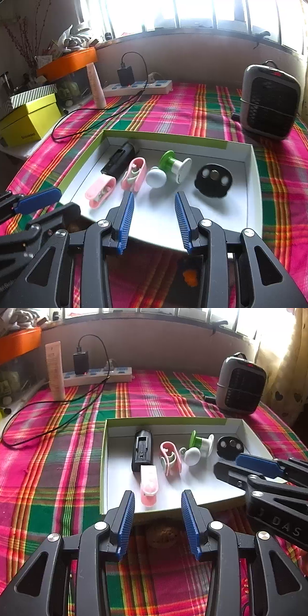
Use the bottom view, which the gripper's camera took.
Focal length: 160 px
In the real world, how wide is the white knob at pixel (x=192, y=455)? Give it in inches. 1.0 inches
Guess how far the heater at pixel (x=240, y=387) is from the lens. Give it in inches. 12.0 inches
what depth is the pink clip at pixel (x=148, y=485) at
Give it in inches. 6.4 inches
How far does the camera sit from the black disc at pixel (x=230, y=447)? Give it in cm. 23.3 centimetres
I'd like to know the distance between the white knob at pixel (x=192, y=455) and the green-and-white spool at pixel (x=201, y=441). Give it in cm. 2.9 centimetres
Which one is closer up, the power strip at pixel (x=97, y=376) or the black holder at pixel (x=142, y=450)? the black holder
